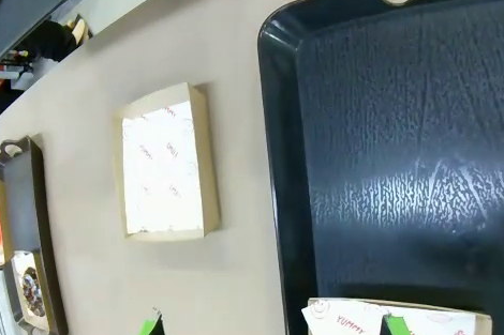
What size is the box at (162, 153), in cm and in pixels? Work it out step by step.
Physical span ≈ 15.2 cm
Endpoints: (156, 92), (172, 240)
Span in the image = √((172 − 156)² + (240 − 92)²) = 149 px
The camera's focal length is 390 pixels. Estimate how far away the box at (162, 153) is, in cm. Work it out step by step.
Depth = focal length × physical span ÷ span in the image = 390 × 15.2 ÷ 149 = 39.8 cm
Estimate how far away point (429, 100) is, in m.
0.241
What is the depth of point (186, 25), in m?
0.367
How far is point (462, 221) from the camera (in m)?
0.240
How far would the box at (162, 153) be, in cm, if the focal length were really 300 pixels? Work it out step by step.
Depth = focal length × physical span ÷ span in the image = 300 × 15.2 ÷ 149 = 30.6 cm
